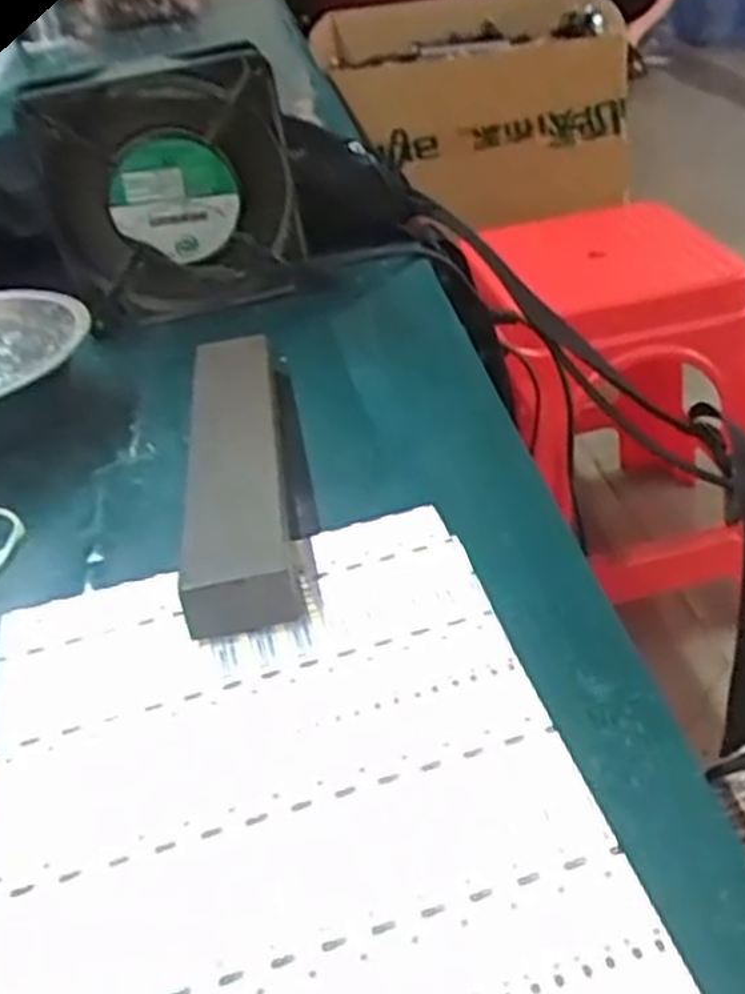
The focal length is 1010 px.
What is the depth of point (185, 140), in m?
0.483
